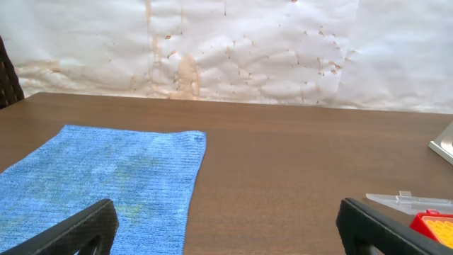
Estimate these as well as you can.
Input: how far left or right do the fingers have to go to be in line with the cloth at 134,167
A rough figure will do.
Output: Best guess: 6 in to the left.
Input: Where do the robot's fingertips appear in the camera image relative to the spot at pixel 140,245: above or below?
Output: In the camera image, the robot's fingertips are above the spot at pixel 140,245.
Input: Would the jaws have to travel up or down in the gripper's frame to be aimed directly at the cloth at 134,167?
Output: Shift down.
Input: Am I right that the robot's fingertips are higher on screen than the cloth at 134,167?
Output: No.
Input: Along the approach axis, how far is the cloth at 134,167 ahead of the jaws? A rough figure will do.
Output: Roughly 9 in ahead of the tips.
